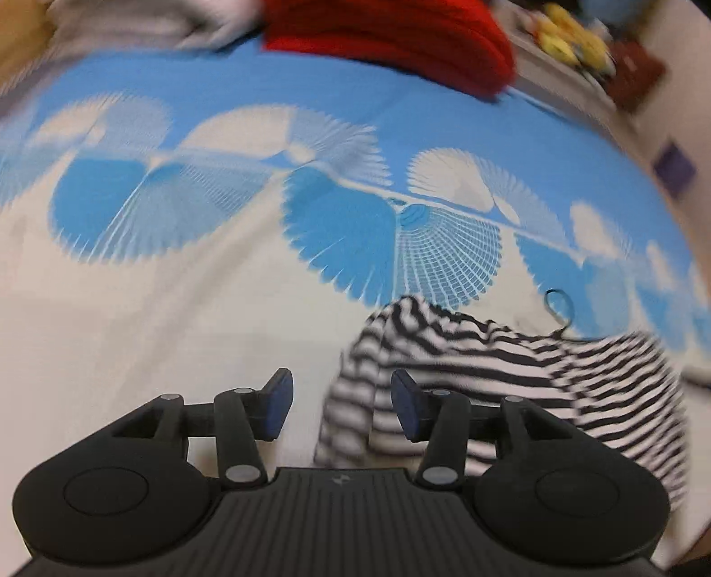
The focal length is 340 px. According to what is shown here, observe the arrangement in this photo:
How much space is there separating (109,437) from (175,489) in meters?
0.027

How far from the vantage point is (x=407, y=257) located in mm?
314

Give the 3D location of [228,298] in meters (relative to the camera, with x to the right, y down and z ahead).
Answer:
(-0.097, 0.007, 0.244)

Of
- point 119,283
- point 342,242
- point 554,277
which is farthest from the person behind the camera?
point 554,277

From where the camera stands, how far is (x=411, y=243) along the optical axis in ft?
1.068

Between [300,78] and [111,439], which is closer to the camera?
[111,439]

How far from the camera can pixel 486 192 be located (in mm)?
412

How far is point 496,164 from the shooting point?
0.464 m

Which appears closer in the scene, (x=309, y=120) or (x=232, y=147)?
(x=232, y=147)

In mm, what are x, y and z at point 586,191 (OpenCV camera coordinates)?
(463, -195, 532)

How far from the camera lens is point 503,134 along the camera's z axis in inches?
21.19

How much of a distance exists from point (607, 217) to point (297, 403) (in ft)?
2.124

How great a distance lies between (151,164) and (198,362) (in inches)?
9.15

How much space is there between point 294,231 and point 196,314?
0.114m

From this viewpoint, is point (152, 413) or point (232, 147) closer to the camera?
point (152, 413)

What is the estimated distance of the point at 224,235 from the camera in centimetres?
27.2

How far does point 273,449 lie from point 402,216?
25.2 centimetres

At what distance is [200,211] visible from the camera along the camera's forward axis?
27.9cm

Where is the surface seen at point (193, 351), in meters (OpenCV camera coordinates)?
(-0.116, 0.045, 0.217)

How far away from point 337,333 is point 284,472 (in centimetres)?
19.5

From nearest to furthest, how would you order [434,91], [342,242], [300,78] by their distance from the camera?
[342,242] → [300,78] → [434,91]

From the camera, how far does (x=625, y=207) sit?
57.7 centimetres

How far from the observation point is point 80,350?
0.188 metres
